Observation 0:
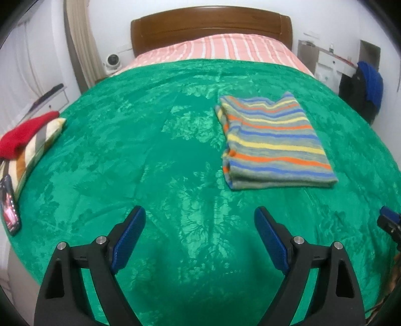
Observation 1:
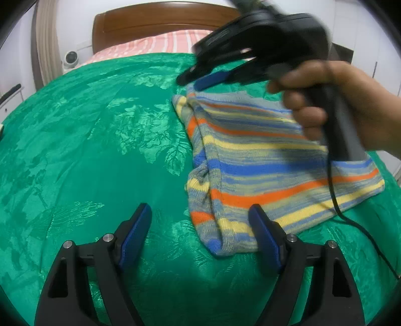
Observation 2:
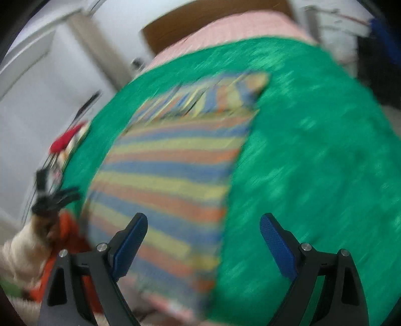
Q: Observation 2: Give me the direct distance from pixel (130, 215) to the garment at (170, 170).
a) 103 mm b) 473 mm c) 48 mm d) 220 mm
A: a
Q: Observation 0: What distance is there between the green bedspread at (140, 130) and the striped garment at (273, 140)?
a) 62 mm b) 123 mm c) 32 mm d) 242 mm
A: d
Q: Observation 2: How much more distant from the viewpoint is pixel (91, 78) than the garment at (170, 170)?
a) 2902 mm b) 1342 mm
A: b
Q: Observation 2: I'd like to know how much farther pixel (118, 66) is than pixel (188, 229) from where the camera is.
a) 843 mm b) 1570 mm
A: b
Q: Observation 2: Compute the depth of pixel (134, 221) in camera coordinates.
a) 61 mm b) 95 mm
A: b
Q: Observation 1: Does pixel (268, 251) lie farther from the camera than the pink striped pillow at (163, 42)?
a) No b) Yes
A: a
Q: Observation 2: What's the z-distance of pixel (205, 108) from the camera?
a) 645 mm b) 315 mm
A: b
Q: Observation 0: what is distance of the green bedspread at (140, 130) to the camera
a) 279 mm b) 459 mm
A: a
